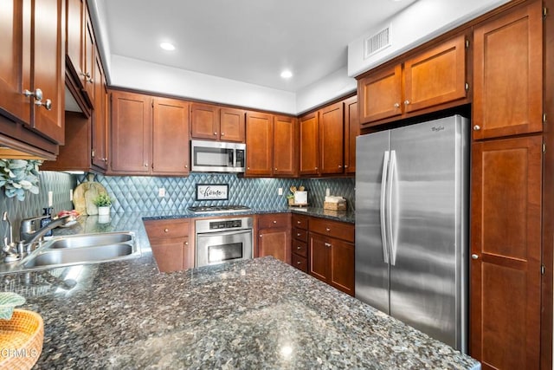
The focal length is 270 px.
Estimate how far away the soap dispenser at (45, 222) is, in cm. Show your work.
Edge pixels: (46, 207), (46, 236)
True size ≈ 21.0 cm
Size in pixels = 236 − 207 = 29 px
Depth = focal length × true size / size in pixels = 270 × 21.0 / 29 = 195.5 cm
